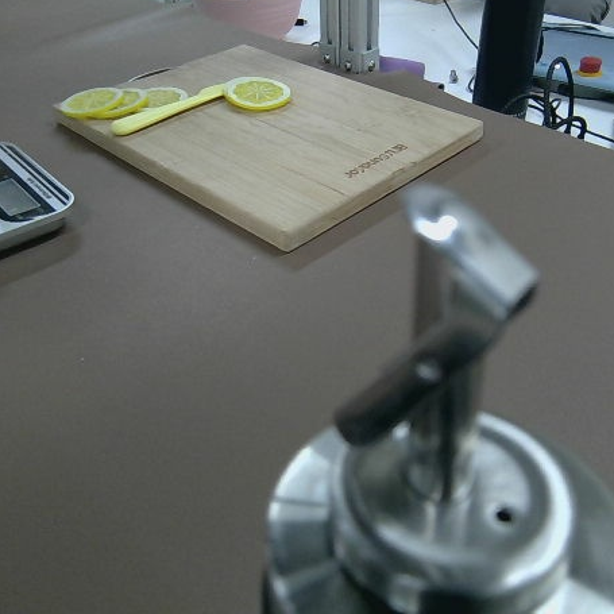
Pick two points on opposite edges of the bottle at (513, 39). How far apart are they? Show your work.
True size ≈ 6.8 cm
Endpoints: (481, 36), (539, 43)
Size in the image = √((539 − 481)² + (43 − 36)²) = 58 px
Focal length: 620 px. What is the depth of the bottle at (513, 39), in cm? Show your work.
Distance = focal length × true size / size in the image = 620 × 6.8 / 58 = 72.7 cm
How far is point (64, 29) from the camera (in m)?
0.838
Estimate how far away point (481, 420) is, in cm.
17.2
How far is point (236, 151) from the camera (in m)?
0.506
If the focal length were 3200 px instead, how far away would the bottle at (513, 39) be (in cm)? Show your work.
Distance = focal length × true size / size in the image = 3200 × 6.8 / 58 = 375.2 cm
